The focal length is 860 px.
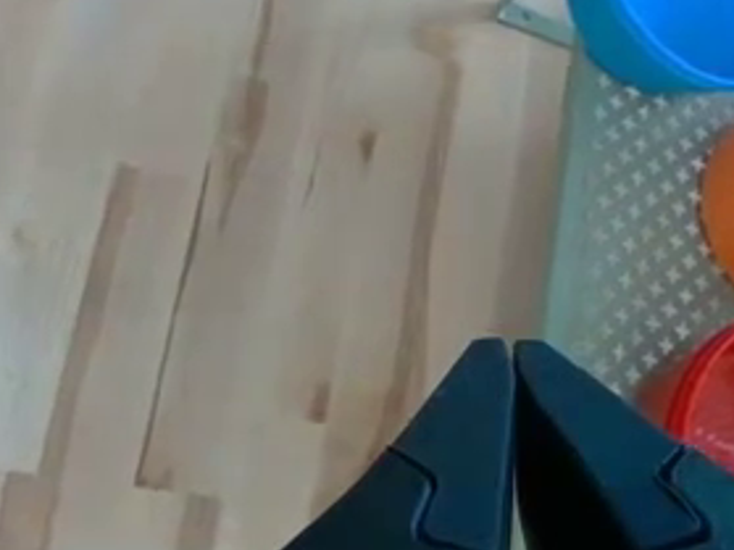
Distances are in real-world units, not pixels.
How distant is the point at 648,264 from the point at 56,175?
0.292 meters

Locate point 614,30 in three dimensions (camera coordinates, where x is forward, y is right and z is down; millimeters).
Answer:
(347, 104, -103)

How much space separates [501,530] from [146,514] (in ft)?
1.306

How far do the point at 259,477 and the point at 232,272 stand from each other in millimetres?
107

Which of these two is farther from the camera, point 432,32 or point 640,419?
point 432,32

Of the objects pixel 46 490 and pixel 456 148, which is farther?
pixel 456 148

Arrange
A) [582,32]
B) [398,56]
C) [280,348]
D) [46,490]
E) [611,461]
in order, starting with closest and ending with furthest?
1. [611,461]
2. [582,32]
3. [46,490]
4. [280,348]
5. [398,56]

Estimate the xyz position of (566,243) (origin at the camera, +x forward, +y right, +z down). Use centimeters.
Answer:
(36.5, 8.7, -1.4)

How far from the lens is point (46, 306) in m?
0.433

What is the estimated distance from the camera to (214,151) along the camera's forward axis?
46.7 centimetres

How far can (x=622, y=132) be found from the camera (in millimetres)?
382

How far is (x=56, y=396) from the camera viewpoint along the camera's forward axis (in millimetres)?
428

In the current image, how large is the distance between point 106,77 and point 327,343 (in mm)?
181

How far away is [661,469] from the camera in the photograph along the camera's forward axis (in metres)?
0.070

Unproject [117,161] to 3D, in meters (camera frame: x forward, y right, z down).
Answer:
(0.452, -0.127, -0.059)

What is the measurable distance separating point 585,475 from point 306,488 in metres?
0.398

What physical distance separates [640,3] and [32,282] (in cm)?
31.9

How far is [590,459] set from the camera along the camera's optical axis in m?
0.073

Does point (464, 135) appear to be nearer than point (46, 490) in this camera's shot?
No

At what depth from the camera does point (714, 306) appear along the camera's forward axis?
0.383 meters

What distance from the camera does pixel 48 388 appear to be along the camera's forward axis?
1.402ft

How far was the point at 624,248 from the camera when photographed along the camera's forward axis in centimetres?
37.4

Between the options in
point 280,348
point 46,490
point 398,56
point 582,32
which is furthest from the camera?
point 398,56
